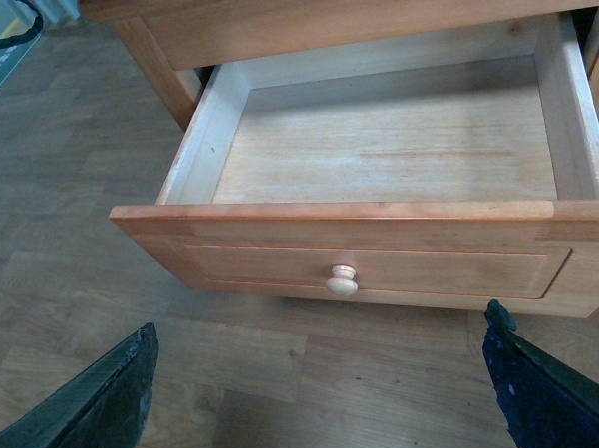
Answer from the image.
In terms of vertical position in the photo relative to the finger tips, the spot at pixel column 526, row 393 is further down.
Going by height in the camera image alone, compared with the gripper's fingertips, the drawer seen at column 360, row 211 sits higher.
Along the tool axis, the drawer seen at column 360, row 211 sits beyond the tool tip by 6 inches.
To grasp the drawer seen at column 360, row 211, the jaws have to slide right.
